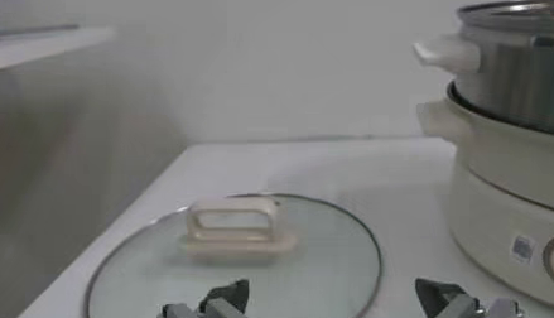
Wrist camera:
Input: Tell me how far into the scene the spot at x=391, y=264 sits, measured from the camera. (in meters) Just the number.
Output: 0.393
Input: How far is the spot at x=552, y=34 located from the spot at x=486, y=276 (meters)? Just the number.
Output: 0.215
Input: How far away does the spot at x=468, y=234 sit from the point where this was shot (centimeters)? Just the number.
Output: 36.5
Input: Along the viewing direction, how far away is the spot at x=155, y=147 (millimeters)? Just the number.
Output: 794
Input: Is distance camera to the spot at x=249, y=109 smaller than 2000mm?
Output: Yep.
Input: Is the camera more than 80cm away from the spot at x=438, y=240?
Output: Nope.
